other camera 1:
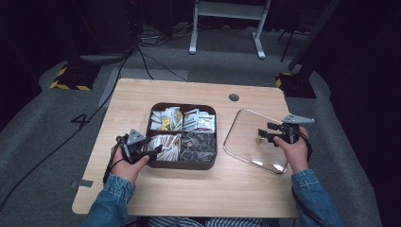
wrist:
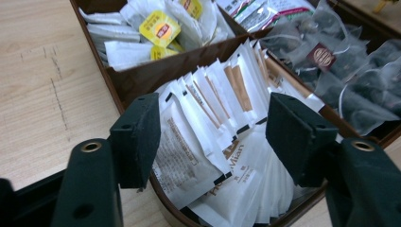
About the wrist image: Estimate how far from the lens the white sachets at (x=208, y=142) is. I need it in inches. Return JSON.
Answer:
{"estimate_in": 5.3}
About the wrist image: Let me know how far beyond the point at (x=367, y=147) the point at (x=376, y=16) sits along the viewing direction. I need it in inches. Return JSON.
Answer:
{"estimate_in": 10.9}
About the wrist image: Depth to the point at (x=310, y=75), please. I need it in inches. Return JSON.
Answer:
{"estimate_in": 6.2}
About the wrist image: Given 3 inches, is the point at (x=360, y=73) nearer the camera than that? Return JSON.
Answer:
{"estimate": false}
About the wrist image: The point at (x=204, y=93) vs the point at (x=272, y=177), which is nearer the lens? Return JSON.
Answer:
{"estimate": "point at (x=272, y=177)"}
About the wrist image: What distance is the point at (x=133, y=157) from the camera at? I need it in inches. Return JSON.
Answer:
{"estimate_in": 2.9}
